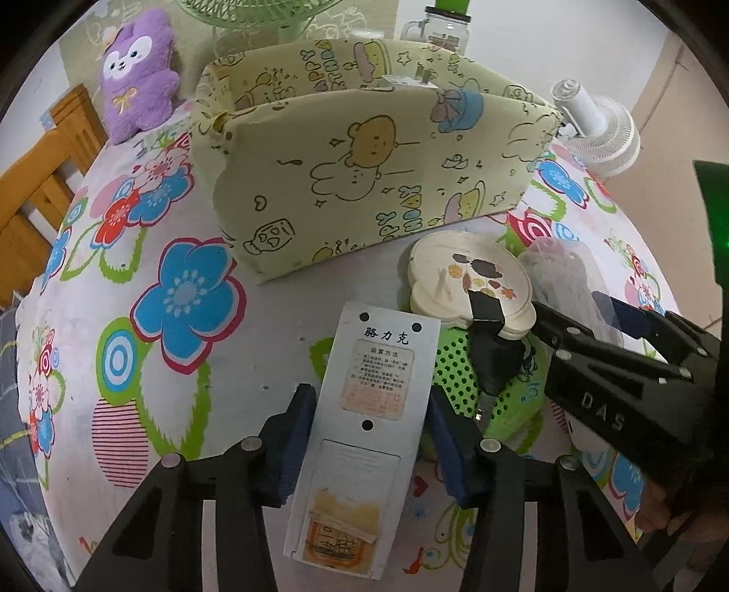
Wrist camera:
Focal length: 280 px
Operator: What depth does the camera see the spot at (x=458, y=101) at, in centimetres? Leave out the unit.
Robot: 8.2
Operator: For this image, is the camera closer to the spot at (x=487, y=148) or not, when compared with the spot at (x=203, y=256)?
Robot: yep
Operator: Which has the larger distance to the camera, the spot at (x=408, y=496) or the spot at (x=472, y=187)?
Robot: spot at (x=472, y=187)
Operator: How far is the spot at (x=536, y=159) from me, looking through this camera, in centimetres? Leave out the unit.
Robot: 13.6
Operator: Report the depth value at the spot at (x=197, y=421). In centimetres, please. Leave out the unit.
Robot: 11.8
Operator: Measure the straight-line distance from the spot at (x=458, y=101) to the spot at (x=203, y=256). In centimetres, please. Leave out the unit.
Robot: 16.6
